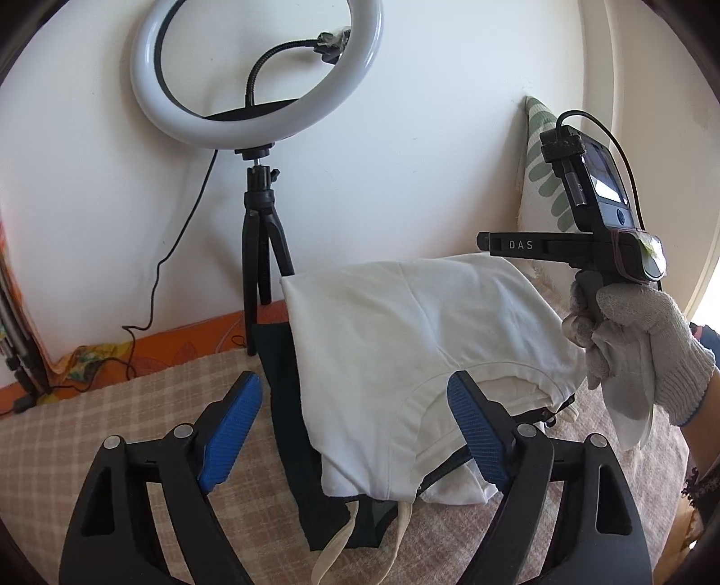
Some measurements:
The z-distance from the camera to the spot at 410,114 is 33.6 centimetres.
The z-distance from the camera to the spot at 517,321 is 22.3 centimetres.
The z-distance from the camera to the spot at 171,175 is 23.3 centimetres.
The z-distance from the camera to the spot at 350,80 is 18.1 centimetres.
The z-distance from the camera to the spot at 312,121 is 20.6 centimetres.
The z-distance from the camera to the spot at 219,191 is 27.3 centimetres.
